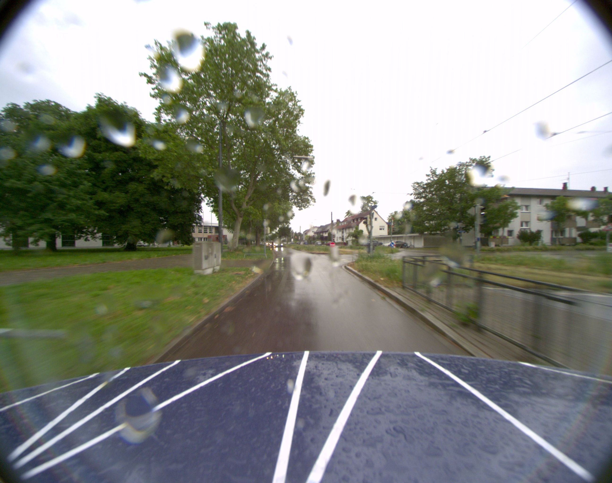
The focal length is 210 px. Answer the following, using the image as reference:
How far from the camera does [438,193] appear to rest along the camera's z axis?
123 feet

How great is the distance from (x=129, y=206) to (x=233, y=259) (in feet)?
37.2

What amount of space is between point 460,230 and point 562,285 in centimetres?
3124

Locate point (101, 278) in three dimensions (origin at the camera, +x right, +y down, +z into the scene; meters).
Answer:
(-6.94, 1.17, 7.24)

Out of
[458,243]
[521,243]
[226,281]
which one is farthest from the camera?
[458,243]

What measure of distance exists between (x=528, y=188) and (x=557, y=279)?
50.3 m

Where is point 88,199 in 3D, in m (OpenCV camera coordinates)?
(-15.43, -3.10, 15.17)

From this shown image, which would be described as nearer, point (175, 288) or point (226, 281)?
point (175, 288)

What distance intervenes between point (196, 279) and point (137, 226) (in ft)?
51.3

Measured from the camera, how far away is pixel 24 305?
14.4 ft

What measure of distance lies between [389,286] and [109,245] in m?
44.0

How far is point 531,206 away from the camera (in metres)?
36.9

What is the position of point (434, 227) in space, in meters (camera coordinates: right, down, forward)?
(18.08, -2.26, 30.60)

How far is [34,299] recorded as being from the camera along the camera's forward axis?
473 centimetres

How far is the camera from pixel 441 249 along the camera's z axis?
32532mm

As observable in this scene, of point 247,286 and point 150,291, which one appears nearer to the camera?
point 150,291

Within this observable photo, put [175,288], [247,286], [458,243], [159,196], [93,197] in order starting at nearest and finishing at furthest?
[175,288]
[247,286]
[93,197]
[159,196]
[458,243]

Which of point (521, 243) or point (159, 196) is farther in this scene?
point (521, 243)

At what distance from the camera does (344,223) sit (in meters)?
79.3

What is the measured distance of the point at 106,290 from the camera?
5540 mm

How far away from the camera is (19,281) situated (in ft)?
22.4

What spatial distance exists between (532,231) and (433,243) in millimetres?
13641

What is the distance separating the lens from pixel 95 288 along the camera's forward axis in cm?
611
